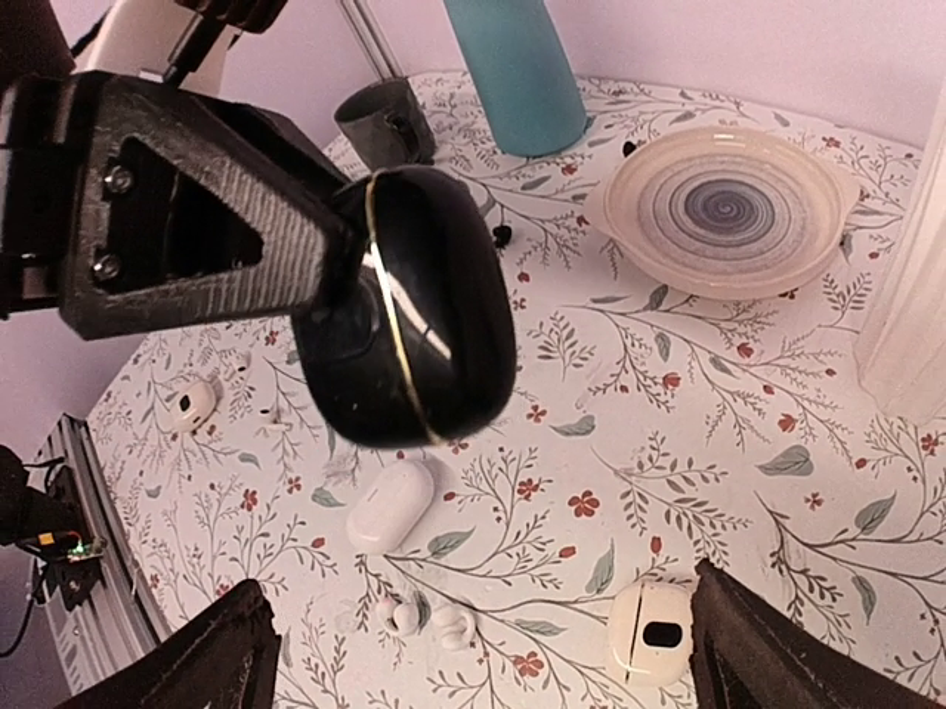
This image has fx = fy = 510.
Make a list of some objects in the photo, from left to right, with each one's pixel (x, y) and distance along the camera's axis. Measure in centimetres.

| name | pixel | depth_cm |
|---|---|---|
| dark gray cup | [385, 123] | 47.0 |
| white soap bar | [401, 495] | 29.2 |
| small black ball | [503, 234] | 40.9 |
| teal cylinder | [513, 53] | 37.6 |
| beige bowl | [738, 213] | 33.6 |

